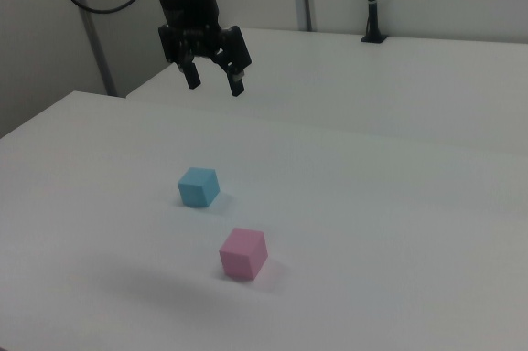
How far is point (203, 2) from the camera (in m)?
0.753
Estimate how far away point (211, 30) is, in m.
0.774
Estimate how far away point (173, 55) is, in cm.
85.2
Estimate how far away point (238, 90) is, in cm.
81.7
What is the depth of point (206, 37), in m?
0.783
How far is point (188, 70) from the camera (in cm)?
86.0
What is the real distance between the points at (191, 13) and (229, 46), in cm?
6.6
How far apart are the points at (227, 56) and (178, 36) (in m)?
0.080
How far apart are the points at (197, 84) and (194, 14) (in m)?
0.151
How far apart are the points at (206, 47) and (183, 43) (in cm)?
4.2
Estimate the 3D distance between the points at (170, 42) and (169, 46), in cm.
0.6
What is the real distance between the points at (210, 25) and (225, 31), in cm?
2.7
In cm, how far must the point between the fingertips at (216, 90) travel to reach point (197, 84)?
4.3
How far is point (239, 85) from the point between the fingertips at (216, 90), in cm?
5.9
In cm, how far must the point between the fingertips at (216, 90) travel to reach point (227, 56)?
7.1
